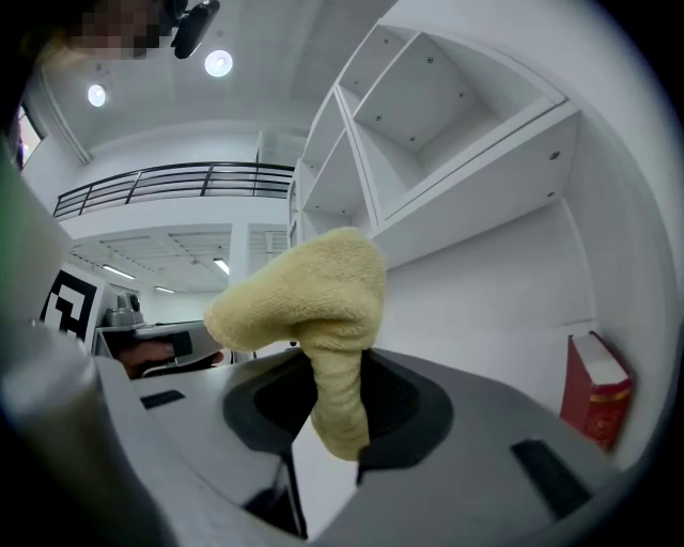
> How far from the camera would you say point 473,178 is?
131 millimetres
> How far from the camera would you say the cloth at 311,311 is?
66 millimetres
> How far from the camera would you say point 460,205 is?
184 millimetres
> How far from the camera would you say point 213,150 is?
2267 millimetres
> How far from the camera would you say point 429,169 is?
391 millimetres
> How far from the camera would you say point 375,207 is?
260 millimetres
